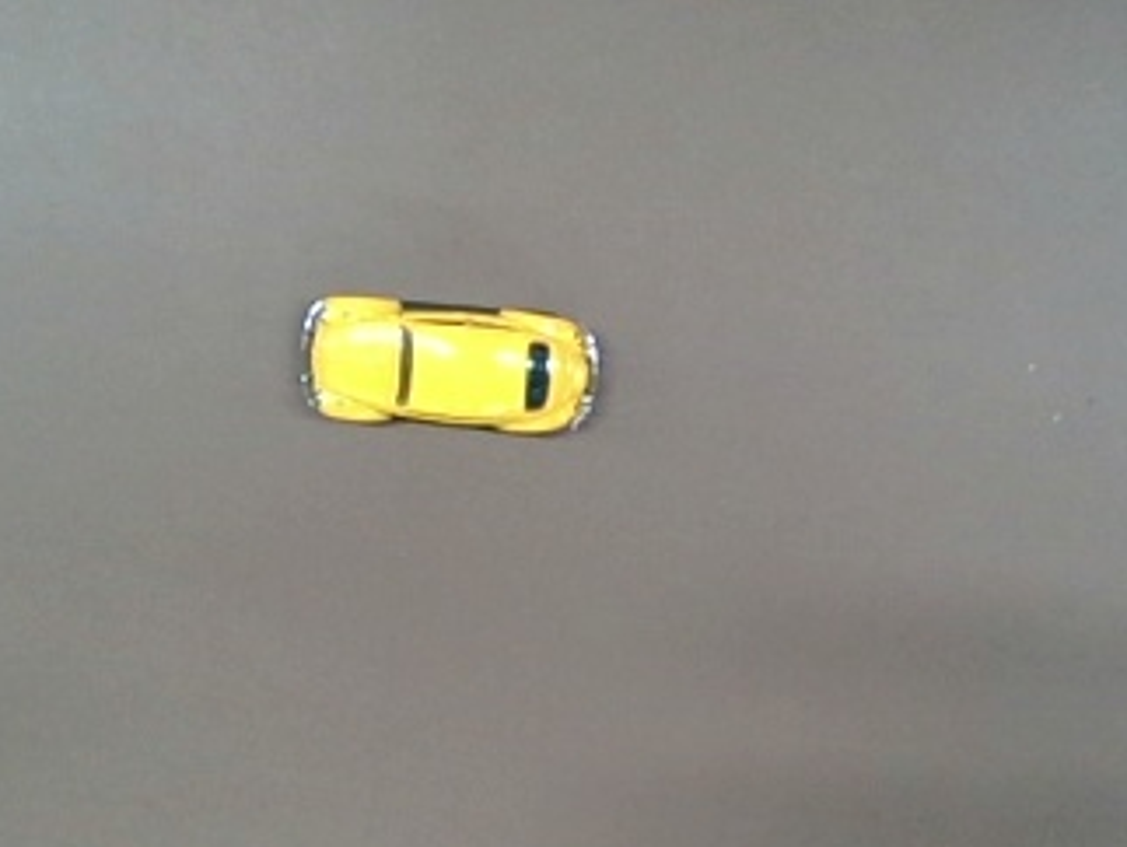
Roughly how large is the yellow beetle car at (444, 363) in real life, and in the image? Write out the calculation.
True size ≈ 11.3 cm
Opposite edges: (301, 354), (597, 374)
Size in the image = sqrt((597 - 301)^2 + (374 - 354)^2) = 297 px
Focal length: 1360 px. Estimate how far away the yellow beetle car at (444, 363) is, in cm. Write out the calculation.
Distance = focal length * true size / size in the image = 1360 * 11.3 / 297 = 51.7 cm
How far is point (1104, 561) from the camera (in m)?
0.561
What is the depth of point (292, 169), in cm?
51.9
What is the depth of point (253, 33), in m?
0.510
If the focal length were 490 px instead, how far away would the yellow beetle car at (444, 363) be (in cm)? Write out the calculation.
Distance = focal length * true size / size in the image = 490 * 11.3 / 297 = 18.6 cm
